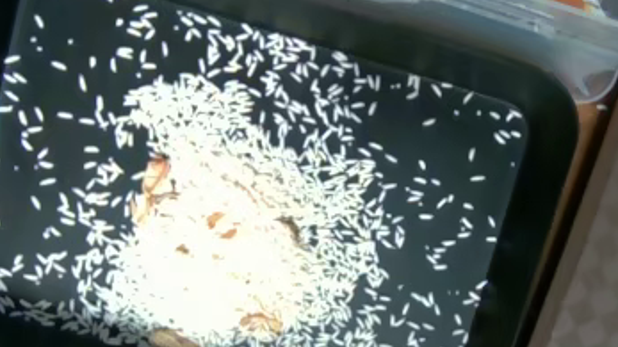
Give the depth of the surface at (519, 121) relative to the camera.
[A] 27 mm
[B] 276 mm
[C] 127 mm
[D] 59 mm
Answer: B
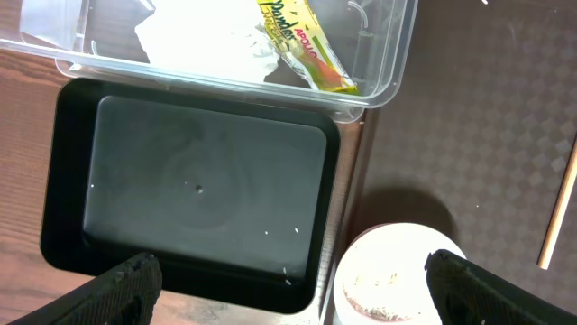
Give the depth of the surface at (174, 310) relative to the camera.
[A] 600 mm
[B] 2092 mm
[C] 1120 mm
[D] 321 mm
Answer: D
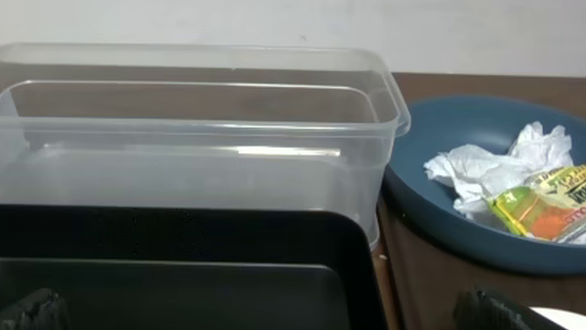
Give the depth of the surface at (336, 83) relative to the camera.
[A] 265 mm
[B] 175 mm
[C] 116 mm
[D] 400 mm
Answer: D
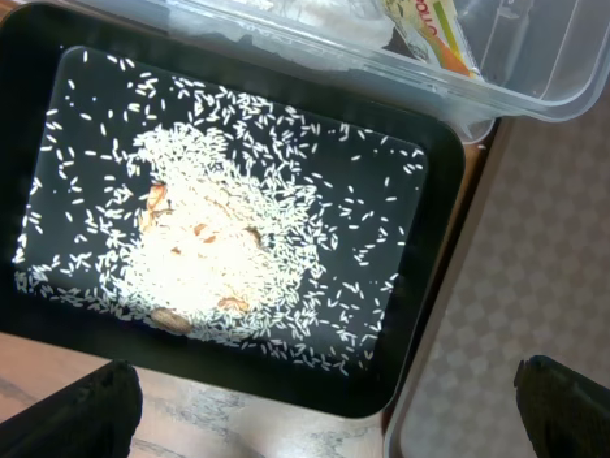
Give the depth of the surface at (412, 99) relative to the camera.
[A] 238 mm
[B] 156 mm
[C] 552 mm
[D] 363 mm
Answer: A
